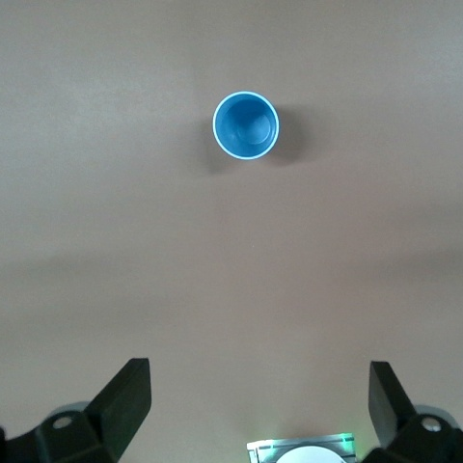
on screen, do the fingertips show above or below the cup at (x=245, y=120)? The fingertips appear below the cup at (x=245, y=120) in the image.
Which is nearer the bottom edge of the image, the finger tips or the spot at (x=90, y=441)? The spot at (x=90, y=441) is nearer the bottom of the image than the finger tips.
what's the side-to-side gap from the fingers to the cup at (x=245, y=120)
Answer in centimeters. 4.6 centimeters to the left, approximately.
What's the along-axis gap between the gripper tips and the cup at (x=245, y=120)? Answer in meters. The cup at (x=245, y=120): 0.395 meters.
